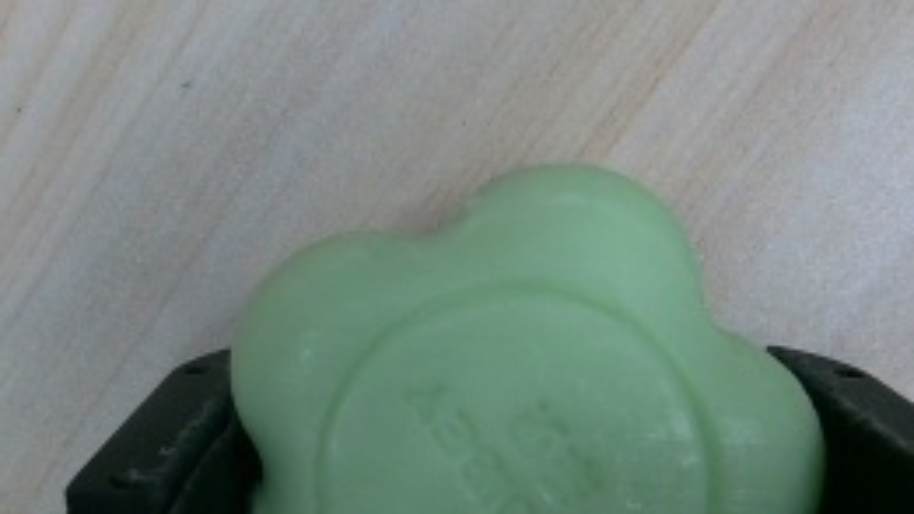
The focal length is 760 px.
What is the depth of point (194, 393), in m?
0.08
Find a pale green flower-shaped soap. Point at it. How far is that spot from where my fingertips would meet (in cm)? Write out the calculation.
Where the fingertips would meet: at (509, 400), depth ≈ 11.4 cm
Pale green flower-shaped soap: at (541, 449), depth ≈ 7.0 cm
Ahead = object depth − fingertip depth = 7.0 − 11.4 = -4.4 cm
Right of the fingertips ≈ -0.1 cm
Down from the fingertips ≈ 0.2 cm
Total distance = √(ahead² + right² + down²) = √((-4.4)² + (-0.1)² + 0.2²) = 4.4 cm
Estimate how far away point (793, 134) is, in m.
0.10
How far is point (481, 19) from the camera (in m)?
0.11
